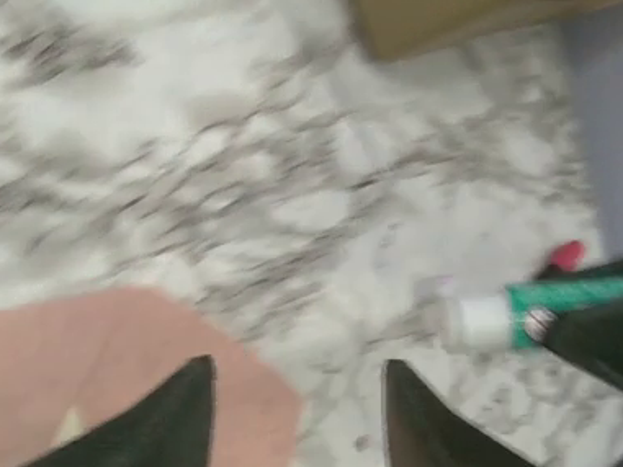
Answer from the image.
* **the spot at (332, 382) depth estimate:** 38.9 centimetres
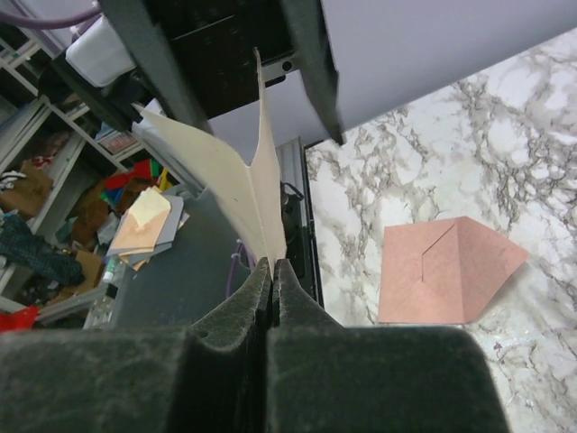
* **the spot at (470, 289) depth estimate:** 46.0 centimetres
